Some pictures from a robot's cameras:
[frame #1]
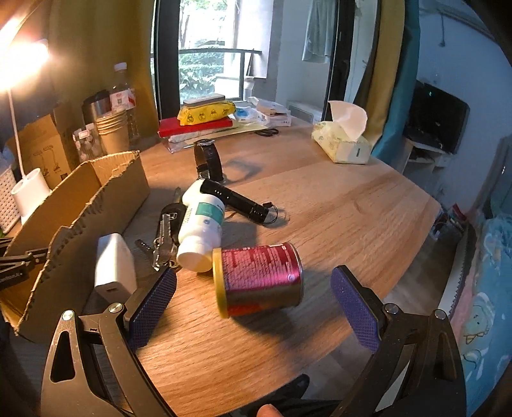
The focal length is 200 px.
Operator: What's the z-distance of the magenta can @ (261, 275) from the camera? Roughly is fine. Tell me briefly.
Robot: Close to 12cm.
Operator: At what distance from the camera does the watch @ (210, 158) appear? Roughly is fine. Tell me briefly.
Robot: Around 27cm.
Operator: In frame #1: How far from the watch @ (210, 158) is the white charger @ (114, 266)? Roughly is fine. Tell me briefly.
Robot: Around 19cm, point to point.
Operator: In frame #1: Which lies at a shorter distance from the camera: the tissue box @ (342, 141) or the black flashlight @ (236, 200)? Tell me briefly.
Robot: The black flashlight is closest.
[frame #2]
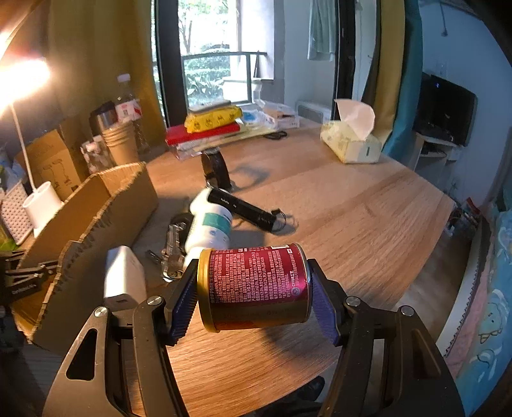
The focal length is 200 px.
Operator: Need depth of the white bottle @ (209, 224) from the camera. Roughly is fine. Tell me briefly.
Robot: 19cm.
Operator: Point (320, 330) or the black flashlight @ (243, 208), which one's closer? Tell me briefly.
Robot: Should be point (320, 330).
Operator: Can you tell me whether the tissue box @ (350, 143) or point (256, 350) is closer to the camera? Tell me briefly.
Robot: Looks like point (256, 350).
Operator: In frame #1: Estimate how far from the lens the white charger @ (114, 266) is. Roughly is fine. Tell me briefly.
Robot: About 13cm from the camera.
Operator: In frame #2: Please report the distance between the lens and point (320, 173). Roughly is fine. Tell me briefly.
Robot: It's 32cm away.
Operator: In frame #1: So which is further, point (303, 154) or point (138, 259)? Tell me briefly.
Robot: My answer is point (303, 154).
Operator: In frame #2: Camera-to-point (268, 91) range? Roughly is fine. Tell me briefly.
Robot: Estimated at 197cm.
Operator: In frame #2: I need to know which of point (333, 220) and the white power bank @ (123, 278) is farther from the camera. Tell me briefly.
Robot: Farther: point (333, 220)
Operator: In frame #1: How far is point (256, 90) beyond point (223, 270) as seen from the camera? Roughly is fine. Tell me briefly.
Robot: 182cm behind.
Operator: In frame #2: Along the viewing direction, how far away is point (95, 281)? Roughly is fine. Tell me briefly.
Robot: Point (95, 281) sits about 14cm away.
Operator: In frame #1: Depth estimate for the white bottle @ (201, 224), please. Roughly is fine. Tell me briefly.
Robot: 18cm or so.
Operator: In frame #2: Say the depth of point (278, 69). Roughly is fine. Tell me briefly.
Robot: Its depth is about 182cm.
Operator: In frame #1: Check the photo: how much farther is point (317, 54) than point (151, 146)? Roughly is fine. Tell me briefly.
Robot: Point (317, 54) sits 89cm further back.
